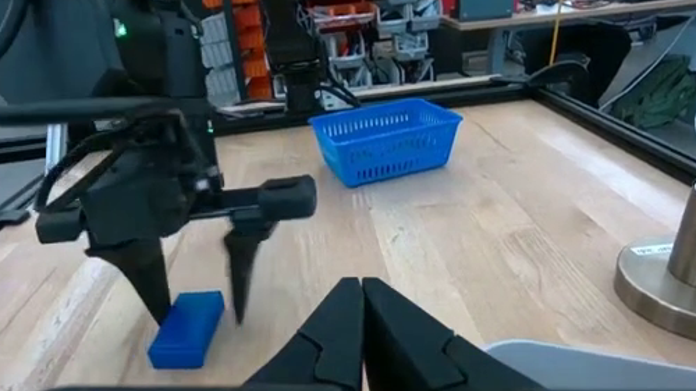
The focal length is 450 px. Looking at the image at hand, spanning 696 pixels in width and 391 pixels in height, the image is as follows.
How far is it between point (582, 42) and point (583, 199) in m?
2.64

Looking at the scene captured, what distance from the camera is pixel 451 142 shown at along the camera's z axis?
1.721ft

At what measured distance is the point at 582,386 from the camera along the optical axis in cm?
16.9

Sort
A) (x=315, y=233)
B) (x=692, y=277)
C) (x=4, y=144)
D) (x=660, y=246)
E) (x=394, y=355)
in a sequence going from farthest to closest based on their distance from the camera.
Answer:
(x=4, y=144) → (x=315, y=233) → (x=660, y=246) → (x=692, y=277) → (x=394, y=355)

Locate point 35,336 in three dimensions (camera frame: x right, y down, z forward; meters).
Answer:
(-0.238, 0.107, 0.320)

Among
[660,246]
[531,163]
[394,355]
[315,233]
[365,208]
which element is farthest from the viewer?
[531,163]

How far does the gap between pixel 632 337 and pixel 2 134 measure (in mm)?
980

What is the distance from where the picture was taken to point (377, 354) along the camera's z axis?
0.08 m

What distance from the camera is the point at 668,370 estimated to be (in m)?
0.16

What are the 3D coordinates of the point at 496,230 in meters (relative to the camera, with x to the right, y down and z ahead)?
(0.129, 0.031, 0.406)

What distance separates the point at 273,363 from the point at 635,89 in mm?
3559

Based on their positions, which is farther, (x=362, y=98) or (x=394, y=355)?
(x=362, y=98)

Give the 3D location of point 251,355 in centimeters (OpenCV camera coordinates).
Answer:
(-6.4, 10.5, 28.8)

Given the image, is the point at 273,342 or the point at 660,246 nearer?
the point at 273,342

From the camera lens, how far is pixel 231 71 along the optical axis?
2.98 m

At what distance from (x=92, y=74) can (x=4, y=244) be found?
1.265 feet

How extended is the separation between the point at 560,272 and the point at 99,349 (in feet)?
1.12

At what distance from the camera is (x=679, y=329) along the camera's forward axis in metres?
0.28

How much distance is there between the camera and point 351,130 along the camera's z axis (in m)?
0.61

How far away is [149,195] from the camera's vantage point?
21.7cm

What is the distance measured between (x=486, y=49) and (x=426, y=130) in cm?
245.9

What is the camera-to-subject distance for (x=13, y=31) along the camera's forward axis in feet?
0.61

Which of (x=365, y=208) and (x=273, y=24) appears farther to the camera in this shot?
(x=273, y=24)
